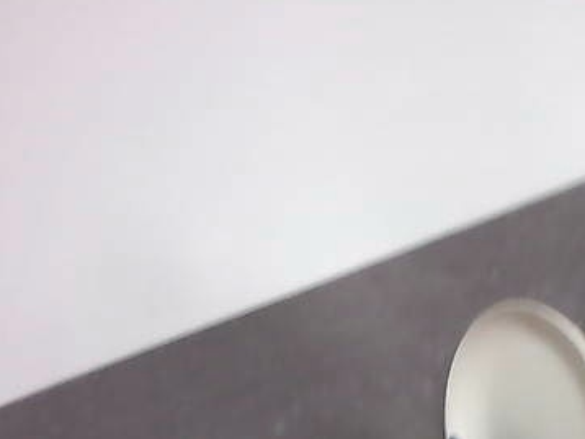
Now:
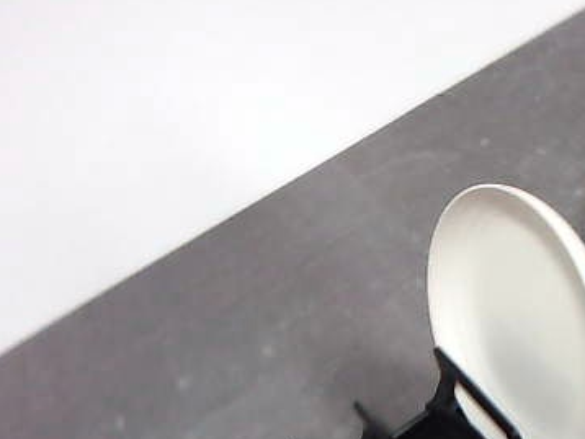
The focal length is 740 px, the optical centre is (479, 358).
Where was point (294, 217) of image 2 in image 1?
[315, 316]
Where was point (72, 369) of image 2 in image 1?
[84, 424]
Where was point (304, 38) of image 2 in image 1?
[354, 166]
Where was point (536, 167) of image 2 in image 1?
[540, 302]
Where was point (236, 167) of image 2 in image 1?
[271, 264]
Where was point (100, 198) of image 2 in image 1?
[145, 272]
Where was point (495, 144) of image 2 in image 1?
[505, 278]
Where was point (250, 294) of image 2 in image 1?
[267, 377]
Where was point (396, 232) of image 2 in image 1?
[409, 340]
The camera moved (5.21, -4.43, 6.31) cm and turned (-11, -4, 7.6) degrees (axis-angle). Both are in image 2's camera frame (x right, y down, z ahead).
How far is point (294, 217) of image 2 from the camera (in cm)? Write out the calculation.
Same point in image 1: (315, 316)
Lens distortion: small
Corrected for the turn = (315, 316) rotated by (11, 4, -7.6) degrees = (351, 191)
Parallax in x = 351 − 294 = 57 px
Pixels from centre = 351 − 479 = -128 px
Depth = (focal length × move right − pixels from centre × move ahead) / parallax = (740 × 5.21 − (-128) × 6.31) / 57 = (3855.4 − (-807.68)) / 57 = 4663.08 / 57 = 81.8 cm
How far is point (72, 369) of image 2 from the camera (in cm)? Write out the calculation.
Same point in image 1: (84, 424)
Lens distortion: small
Corrected for the turn = (84, 424) rotated by (11, 4, -7.6) degrees = (152, 329)
Parallax in x = 152 − 72 = 80 px
Pixels from centre = 152 − 479 = -327 px
Depth = (focal length × move right − pixels from centre × move ahead) / parallax = (740 × 5.21 − (-327) × 6.31) / 80 = (3855.4 − (-2063.37)) / 80 = 5918.77 / 80 = 74.0 cm
